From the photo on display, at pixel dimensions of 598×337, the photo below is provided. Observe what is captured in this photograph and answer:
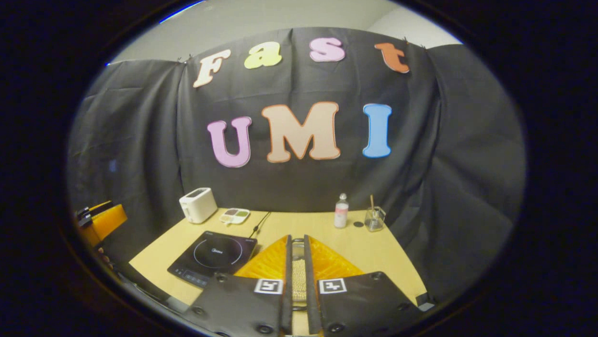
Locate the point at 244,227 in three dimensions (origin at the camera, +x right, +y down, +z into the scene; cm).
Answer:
(-27.9, 34.3, 70.2)

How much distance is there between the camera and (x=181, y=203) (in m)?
0.613

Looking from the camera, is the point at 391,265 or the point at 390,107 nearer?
the point at 391,265

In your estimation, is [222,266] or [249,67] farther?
[249,67]

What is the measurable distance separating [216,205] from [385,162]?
1.044 meters

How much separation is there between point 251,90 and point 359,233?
39.29 inches

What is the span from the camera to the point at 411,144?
2.279 ft

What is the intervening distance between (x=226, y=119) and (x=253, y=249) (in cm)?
71.9

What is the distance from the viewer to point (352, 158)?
77.7cm

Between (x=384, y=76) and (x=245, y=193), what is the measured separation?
3.711ft

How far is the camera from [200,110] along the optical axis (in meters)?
0.697

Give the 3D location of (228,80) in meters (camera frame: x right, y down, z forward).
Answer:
(-0.395, -0.564, 0.671)

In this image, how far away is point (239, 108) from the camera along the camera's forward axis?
2.410ft

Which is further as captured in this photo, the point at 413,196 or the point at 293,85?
the point at 413,196

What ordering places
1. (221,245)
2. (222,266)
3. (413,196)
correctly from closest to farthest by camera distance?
(222,266), (221,245), (413,196)

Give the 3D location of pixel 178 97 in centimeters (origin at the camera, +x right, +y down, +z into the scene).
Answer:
(-77.5, -53.4, 66.5)

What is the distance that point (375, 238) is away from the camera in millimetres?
583

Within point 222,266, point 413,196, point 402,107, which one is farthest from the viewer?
point 413,196

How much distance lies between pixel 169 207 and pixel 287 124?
0.918 m

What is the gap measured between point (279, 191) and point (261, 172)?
157 millimetres

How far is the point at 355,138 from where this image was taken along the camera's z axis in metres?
0.748

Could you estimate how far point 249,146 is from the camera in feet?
2.580

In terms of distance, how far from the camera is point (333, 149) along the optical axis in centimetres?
76.9
